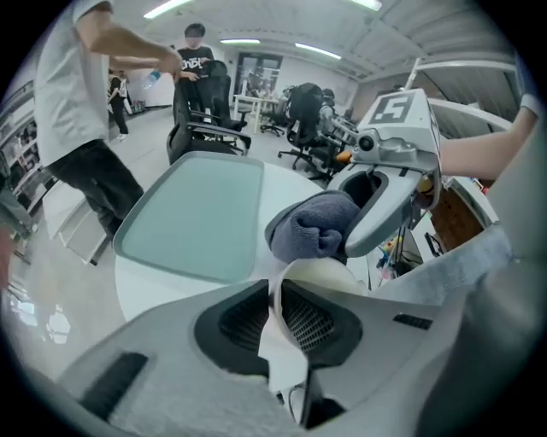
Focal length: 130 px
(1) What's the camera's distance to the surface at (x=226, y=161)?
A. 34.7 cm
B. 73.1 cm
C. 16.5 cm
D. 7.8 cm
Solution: A.
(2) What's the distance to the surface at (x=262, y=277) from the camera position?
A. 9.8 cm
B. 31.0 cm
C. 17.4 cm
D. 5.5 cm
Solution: C.
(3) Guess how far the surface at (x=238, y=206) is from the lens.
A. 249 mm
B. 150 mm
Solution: A.
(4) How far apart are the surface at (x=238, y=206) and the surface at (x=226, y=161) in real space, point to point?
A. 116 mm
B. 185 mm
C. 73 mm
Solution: B.
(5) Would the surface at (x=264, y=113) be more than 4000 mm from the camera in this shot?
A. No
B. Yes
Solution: A.
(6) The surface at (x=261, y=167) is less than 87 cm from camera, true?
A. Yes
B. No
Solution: A.
